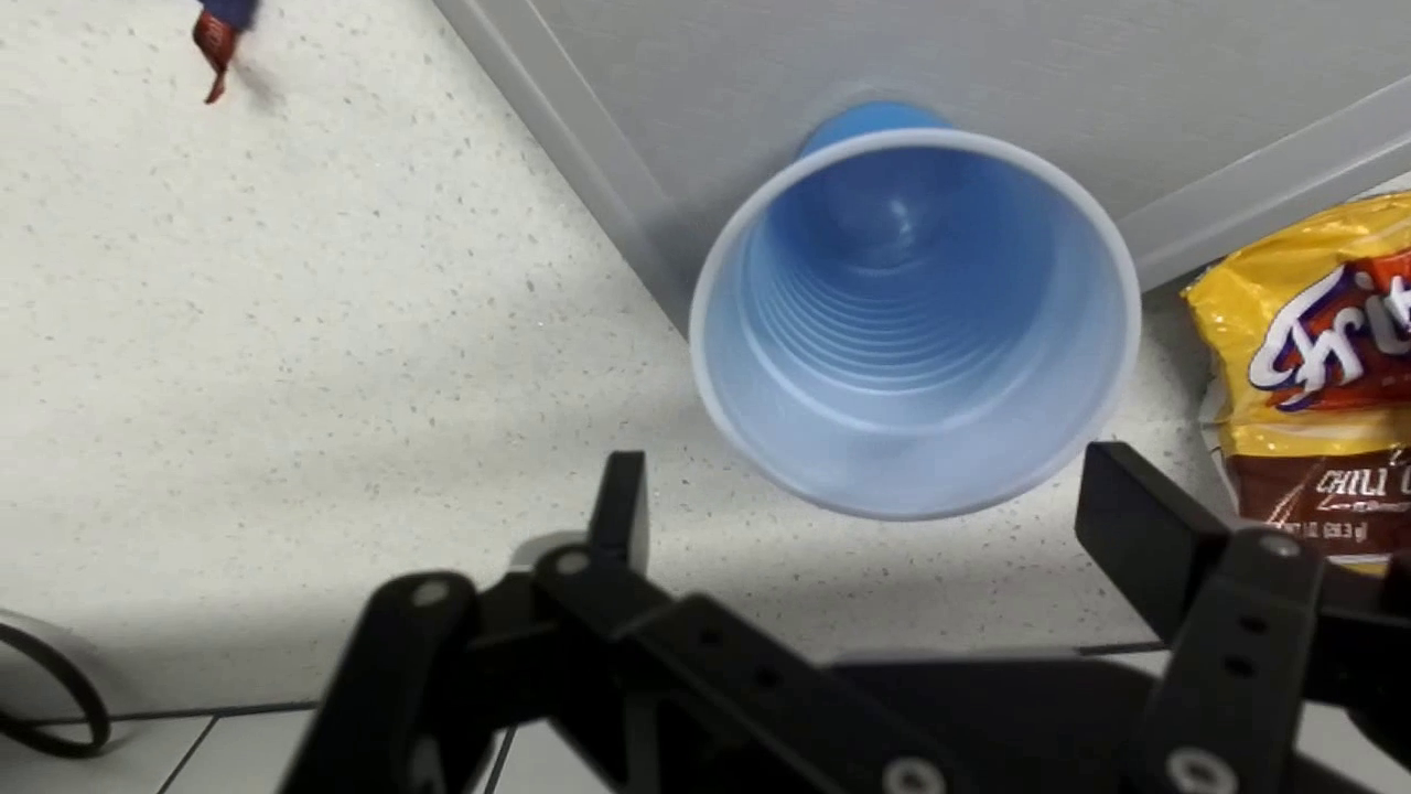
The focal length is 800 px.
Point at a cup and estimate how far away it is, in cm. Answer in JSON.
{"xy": [916, 375], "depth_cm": 23.3}
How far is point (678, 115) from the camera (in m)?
0.268
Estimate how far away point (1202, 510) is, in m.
0.126
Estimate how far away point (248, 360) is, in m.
0.346
